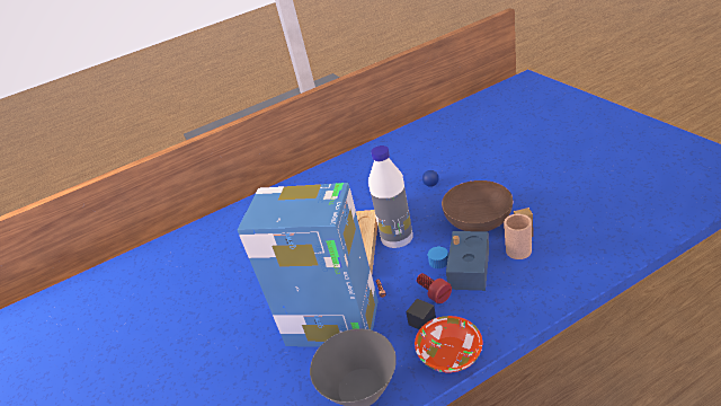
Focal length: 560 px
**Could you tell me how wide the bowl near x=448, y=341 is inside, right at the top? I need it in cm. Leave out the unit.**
9.0

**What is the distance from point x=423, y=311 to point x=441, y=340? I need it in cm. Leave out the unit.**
5.0

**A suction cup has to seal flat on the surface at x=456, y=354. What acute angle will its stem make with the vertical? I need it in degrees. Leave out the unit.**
0

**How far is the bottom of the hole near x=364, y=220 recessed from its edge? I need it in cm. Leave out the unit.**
0.3

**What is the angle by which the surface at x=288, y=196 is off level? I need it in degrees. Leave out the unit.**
0

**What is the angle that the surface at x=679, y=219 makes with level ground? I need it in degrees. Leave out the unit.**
0

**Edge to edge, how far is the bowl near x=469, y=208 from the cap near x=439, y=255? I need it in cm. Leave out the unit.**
5.0

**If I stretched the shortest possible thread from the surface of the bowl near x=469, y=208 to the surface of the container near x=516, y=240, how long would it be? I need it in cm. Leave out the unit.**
2.4

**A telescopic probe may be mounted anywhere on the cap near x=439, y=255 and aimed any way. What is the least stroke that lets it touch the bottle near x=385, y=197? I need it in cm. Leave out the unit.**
6.1

